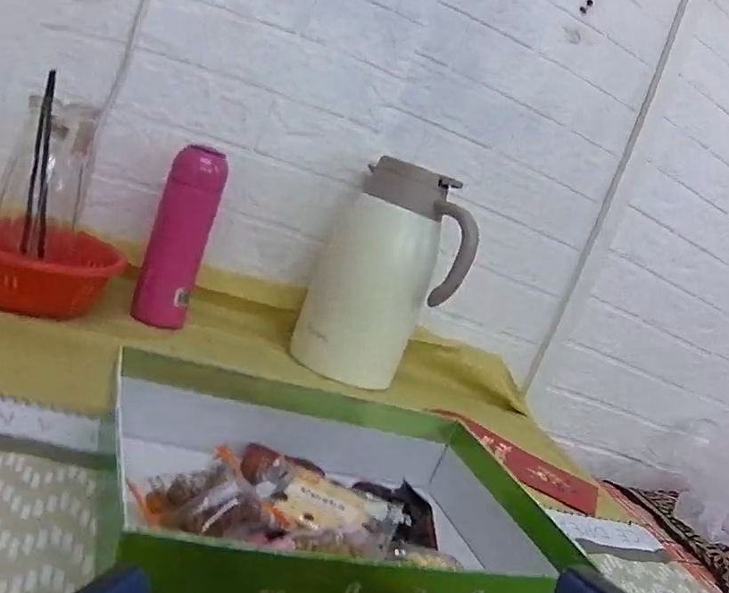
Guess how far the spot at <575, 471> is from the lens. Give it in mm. 734 mm.
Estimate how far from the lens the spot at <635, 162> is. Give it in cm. 90.6 cm.
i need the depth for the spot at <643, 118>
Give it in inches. 35.0 in.
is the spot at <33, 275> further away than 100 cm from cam No.
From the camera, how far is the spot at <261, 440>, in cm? 47.2 cm.
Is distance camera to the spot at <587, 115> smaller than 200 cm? Yes.
